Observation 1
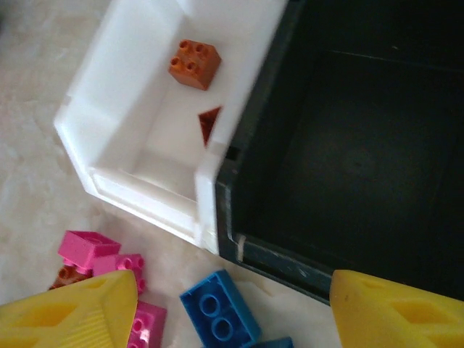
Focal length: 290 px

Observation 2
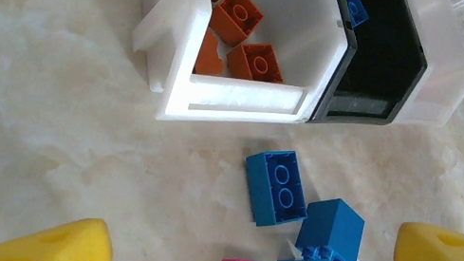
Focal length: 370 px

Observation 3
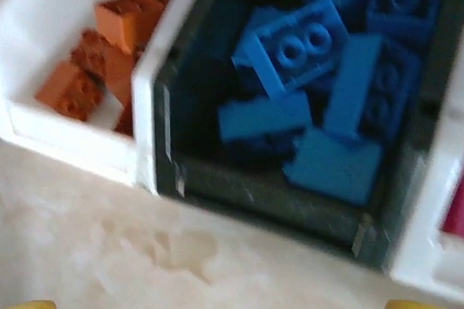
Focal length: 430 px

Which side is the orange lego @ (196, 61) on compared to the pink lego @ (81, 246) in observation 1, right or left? Right
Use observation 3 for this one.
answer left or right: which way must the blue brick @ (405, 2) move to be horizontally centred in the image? Left
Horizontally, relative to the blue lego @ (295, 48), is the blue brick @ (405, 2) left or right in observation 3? Right
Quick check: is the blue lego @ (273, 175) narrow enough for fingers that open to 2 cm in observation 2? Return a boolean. False
